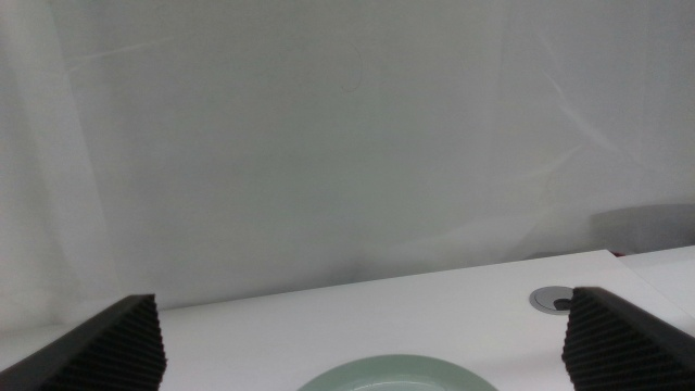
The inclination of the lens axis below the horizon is 16 degrees.
